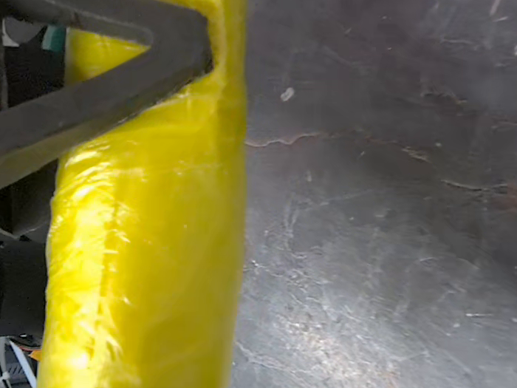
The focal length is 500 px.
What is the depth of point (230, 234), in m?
0.14
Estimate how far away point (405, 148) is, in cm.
23.1
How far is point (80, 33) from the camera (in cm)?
14.5
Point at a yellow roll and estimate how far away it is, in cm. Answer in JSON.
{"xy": [151, 188], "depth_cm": 13.0}
